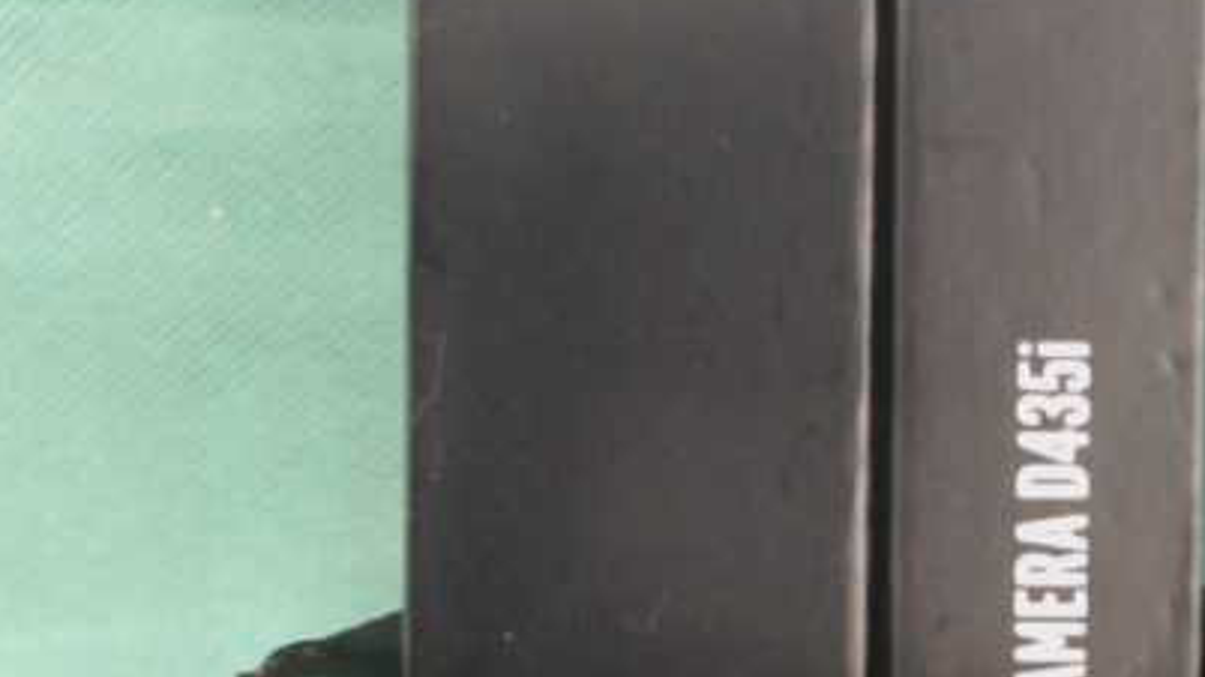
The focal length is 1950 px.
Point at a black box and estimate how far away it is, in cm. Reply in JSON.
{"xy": [639, 220], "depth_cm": 12.5}
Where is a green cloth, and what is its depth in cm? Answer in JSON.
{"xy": [142, 169], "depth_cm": 23.4}
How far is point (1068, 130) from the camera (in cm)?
12.4
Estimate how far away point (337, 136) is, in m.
0.231
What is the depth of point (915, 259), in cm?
12.6
